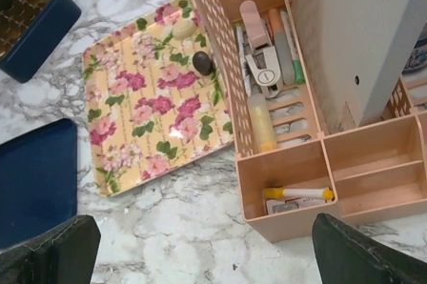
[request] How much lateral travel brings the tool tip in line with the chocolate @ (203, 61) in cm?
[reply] left by 1.3
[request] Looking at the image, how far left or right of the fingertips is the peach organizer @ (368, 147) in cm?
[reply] right by 15.2
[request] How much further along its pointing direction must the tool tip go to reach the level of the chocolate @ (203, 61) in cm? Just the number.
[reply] 37.3
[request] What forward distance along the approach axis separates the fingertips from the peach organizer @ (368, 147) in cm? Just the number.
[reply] 17.0
